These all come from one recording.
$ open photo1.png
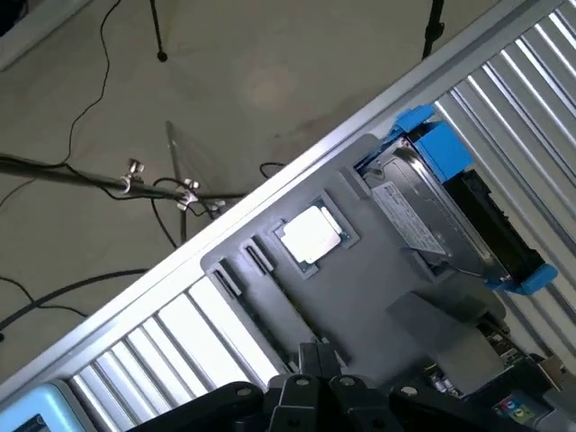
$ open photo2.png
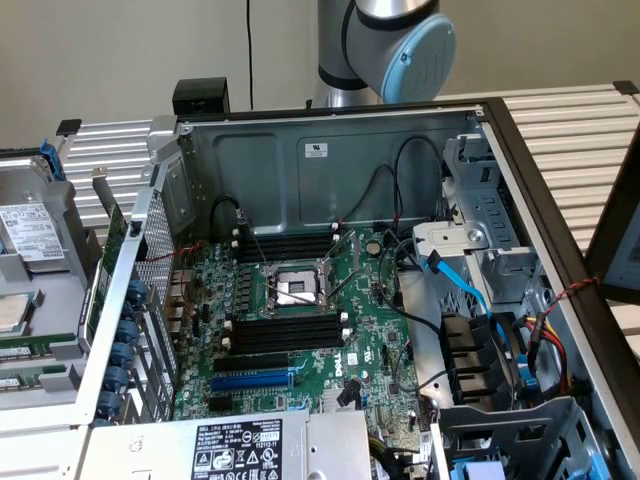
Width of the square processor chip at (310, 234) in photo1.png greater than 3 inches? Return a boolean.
false
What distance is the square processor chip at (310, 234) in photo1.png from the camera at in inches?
Roughly 13 inches from the viewpoint.
